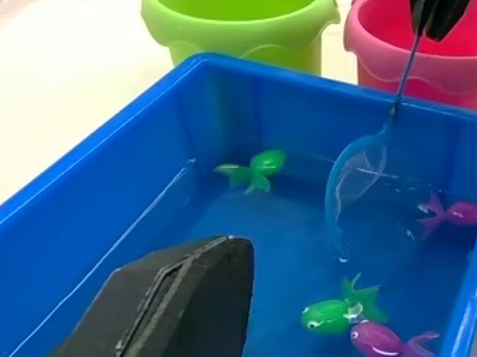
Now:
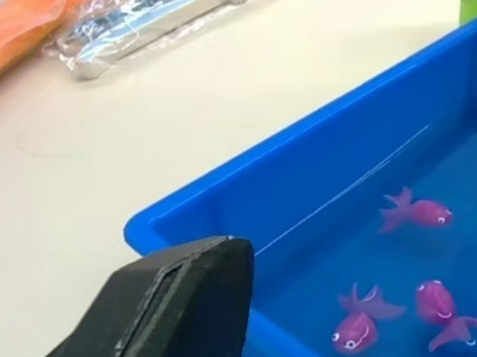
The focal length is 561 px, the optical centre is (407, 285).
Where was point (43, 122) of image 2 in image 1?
out of view
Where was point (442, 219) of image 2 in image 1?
hidden
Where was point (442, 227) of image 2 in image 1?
hidden
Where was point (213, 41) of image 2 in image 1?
out of view
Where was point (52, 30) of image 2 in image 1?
out of view
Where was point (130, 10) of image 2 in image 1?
out of view
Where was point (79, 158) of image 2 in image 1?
out of view
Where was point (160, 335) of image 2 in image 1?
on the gripper
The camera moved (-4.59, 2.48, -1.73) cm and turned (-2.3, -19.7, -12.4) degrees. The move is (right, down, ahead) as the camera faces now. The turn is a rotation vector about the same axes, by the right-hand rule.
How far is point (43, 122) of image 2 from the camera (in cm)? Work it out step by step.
In image 1: out of view, so can't triangulate
Depth ≈ 39.7 cm
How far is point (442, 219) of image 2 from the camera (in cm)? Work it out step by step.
In image 1: hidden, so can't triangulate
Depth ≈ 29.9 cm
